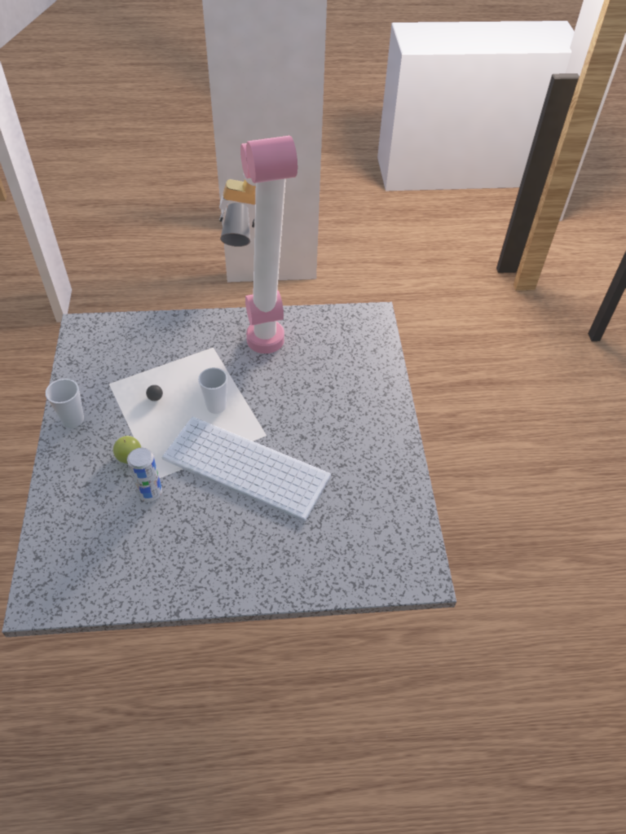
From where this photo was taken, how far away is the ball at (154, 392)? No need to be exact. Answer in a sentence. -> Measured from the camera, the ball at (154, 392) is 170 cm away.
From where this photo was taken, how far away is the cup at (69, 408)? No need to be exact. Answer in a sentence. -> Measured from the camera, the cup at (69, 408) is 161 cm away.
From where this photo was taken, how far away is the spot at (548, 191)? No need to be exact. Answer in a sentence. -> Measured from the camera, the spot at (548, 191) is 281 cm away.
From where this photo was taken, how far away is the spot at (63, 2)? No need to be exact. Answer in a sentence. -> Measured from the camera, the spot at (63, 2) is 491 cm away.
From where this photo was taken, how far away is the spot at (11, 103)? No need to be exact. Answer in a sentence. -> Measured from the camera, the spot at (11, 103) is 245 cm away.
From where this photo was taken, how far away is the spot at (294, 296)? No need to be exact. Answer in a sentence. -> Measured from the camera, the spot at (294, 296) is 315 cm away.
Between the cup at (69, 408) and the ball at (154, 392), how far is it? No need to be exact. Answer in a sentence. -> The distance from the ball at (154, 392) to the cup at (69, 408) is 20 cm.
Could you estimate how far the spot at (126, 451) is from the camera? No need to be exact. Answer in a sentence. -> The range from the camera to the spot at (126, 451) is 158 cm.
